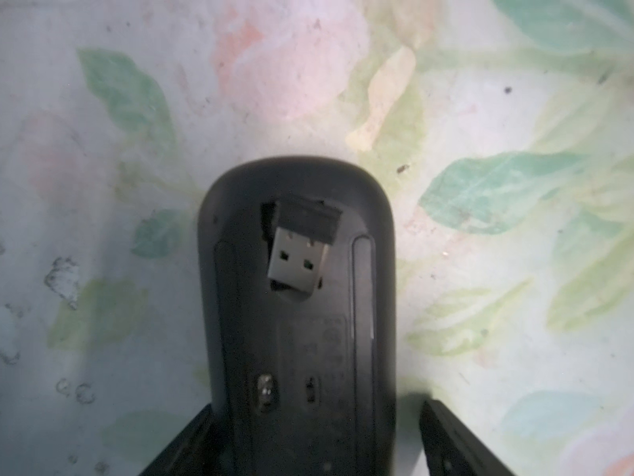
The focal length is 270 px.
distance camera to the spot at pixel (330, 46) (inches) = 3.2
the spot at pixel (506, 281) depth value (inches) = 3.3
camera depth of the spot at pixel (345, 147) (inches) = 3.3
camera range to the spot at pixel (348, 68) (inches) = 3.2
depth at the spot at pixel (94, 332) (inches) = 3.8
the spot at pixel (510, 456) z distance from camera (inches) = 3.6
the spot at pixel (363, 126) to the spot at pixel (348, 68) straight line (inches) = 0.6
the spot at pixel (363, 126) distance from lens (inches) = 3.2
